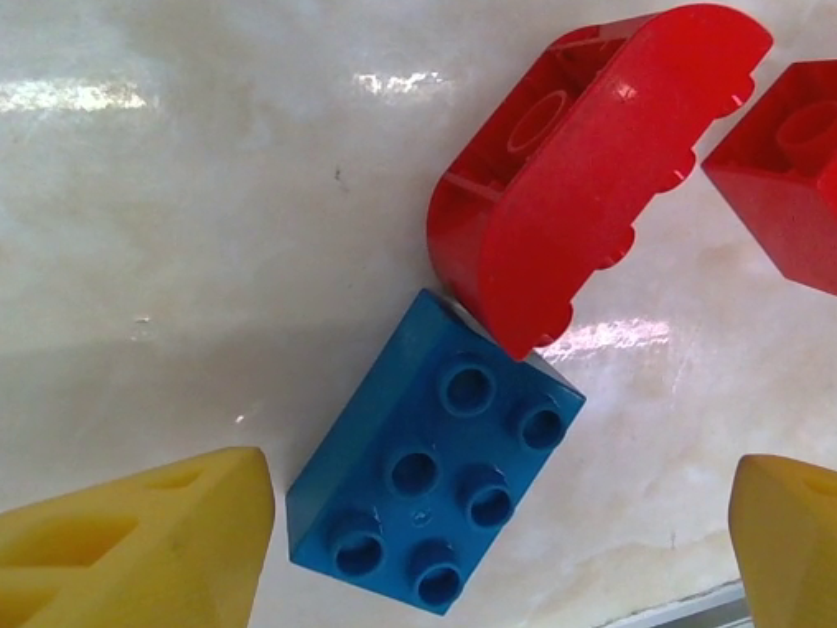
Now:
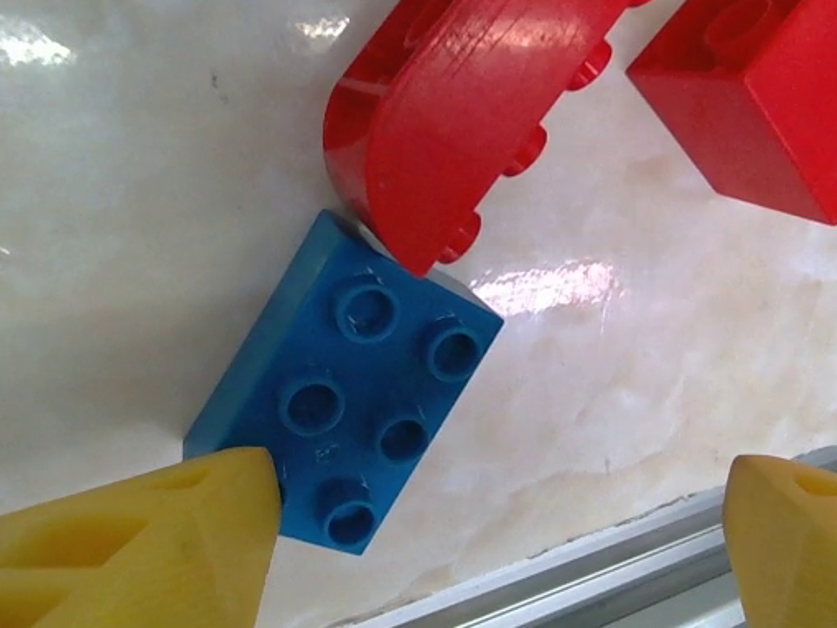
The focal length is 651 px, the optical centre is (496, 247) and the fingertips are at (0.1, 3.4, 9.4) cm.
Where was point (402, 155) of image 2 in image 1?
[510, 253]
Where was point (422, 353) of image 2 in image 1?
[513, 427]
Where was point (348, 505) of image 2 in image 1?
[437, 566]
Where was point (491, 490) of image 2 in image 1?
[561, 557]
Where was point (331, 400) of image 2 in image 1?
[429, 468]
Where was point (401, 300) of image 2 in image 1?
[497, 379]
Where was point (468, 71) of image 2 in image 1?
[572, 179]
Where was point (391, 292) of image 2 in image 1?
[489, 371]
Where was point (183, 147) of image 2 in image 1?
[307, 232]
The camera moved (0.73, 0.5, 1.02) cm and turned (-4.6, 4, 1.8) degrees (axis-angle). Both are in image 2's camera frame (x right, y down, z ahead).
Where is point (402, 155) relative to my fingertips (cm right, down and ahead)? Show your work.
Match in image 1: (510, 253)
Lens distortion: small
Corrected for the turn = (510, 253) rotated by (4.6, -4, -1.8) degrees = (464, 201)
Parallax in x = 464 - 402 = 62 px
Pixels from centre = 464 - 496 = -32 px
Depth = (focal length · move right - pixels from centre · move ahead) / parallax = (651 · 0.73 - (-32) · 1.02) / 62 = (475.23 - (-32.64)) / 62 = 507.87 / 62 = 8.2 cm
Right of the camera = (x - centre x) · depth / focal length = (402 - 496) · 8.2 / 651 = -1.2 cm
Down from the camera = (y - centre y) · depth / focal length = (155 - 247) · 8.2 / 651 = -1.2 cm
From the fingertips = (right, down, depth) - fingertips = (-1.2, -1.2, 8.2) - (0.1, 3.4, 9.4) = (-1.3, -4.6, -1.2) cm
Would the fingertips close on that exact spot? no
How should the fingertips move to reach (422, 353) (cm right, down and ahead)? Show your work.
Match in image 1: (513, 427)
Lens distortion: small
Corrected for the turn = (513, 427) rotated by (4.6, -4, -1.8) degrees = (472, 372)
Parallax in x = 472 - 422 = 50 px
Pixels from centre = 472 - 496 = -24 px
Depth = (focal length · move right - pixels from centre · move ahead) / parallax = (651 · 0.73 - (-24) · 1.02) / 50 = (475.23 - (-24.48)) / 50 = 499.71 / 50 = 10.0 cm
Right of the camera = (x - centre x) · depth / focal length = (422 - 496) · 10.0 / 651 = -1.1 cm
Down from the camera = (y - centre y) · depth / focal length = (353 - 247) · 10.0 / 651 = 1.6 cm
From the fingertips = (right, down, depth) - fingertips = (-1.1, 1.6, 10.0) - (0.1, 3.4, 9.4) = (-1.2, -1.8, 0.6) cm
Would the fingertips close on that exact spot? maybe
